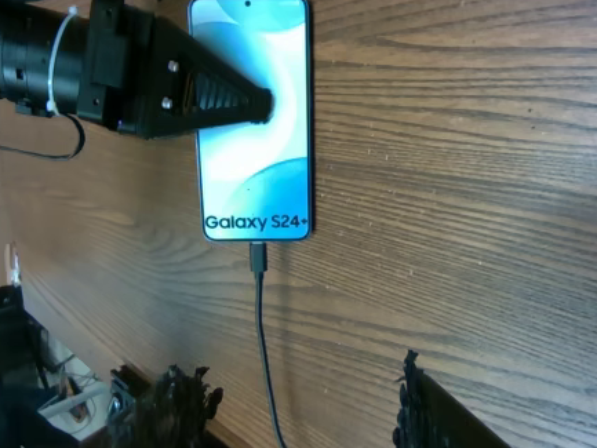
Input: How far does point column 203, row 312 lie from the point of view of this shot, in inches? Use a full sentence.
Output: The distance from the camera to point column 203, row 312 is 16.9 in.
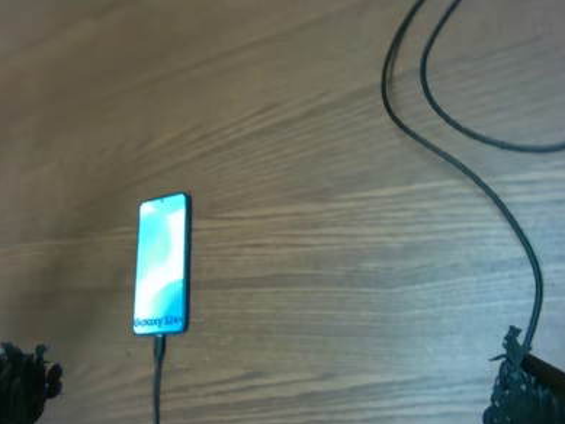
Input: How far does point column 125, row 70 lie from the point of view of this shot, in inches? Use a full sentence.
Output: The distance from the camera to point column 125, row 70 is 26.5 in.
